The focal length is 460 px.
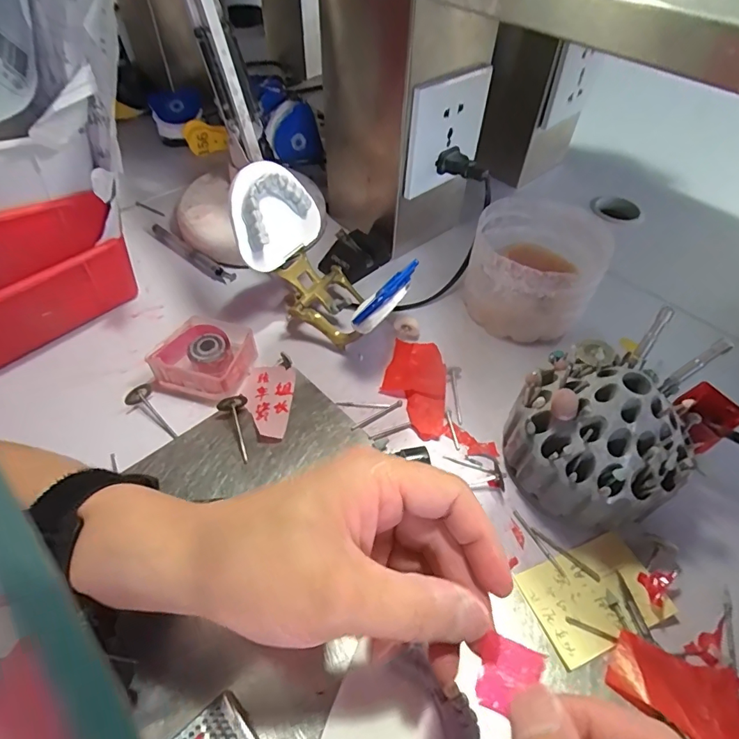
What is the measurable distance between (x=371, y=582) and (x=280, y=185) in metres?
0.28

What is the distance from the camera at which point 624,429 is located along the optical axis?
0.25 meters

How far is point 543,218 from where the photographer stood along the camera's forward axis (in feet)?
1.31

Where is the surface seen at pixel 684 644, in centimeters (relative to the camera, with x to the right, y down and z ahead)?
(17.2, 15.0, 25.2)

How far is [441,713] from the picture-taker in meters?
0.21

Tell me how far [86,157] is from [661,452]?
40.8 cm

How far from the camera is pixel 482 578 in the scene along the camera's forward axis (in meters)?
0.18

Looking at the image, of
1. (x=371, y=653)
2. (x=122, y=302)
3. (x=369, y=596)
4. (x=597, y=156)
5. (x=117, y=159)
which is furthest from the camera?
(x=597, y=156)

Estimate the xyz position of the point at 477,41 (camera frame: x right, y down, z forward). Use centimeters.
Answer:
(8.0, -24.1, 33.8)

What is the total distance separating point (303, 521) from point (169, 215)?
42.0 cm

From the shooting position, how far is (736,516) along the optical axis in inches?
11.66

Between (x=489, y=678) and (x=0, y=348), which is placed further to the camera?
(x=0, y=348)

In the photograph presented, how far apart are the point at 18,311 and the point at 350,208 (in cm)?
29.8

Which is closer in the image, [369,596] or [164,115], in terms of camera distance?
[369,596]

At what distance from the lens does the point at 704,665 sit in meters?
0.24

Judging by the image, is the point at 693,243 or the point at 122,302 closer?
the point at 122,302

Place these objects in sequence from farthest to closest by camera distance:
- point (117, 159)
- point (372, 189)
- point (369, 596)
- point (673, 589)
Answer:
point (372, 189)
point (117, 159)
point (673, 589)
point (369, 596)

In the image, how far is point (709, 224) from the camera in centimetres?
51.1

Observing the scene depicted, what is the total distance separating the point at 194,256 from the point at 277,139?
0.16 metres

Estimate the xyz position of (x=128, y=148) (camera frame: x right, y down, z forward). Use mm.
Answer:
(-287, -263, 549)

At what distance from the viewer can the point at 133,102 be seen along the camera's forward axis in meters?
0.63

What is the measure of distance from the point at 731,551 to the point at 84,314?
0.48 meters

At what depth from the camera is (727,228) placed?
50.8cm
